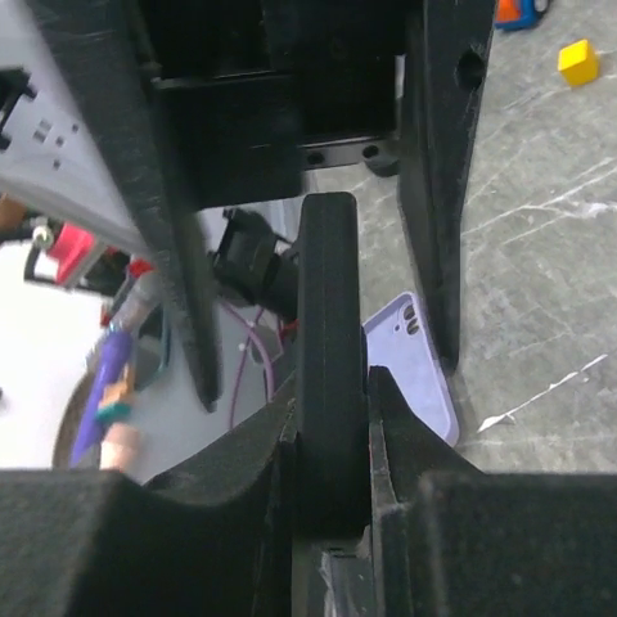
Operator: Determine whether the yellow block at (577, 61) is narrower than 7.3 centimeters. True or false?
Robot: true
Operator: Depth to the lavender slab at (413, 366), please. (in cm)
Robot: Approximately 48.5 centimeters.
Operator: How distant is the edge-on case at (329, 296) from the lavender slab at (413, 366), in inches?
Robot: 14.9 inches
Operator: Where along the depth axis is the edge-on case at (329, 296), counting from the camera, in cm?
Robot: Roughly 11.5 centimeters.
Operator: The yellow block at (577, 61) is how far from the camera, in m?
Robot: 0.477 meters, roughly.
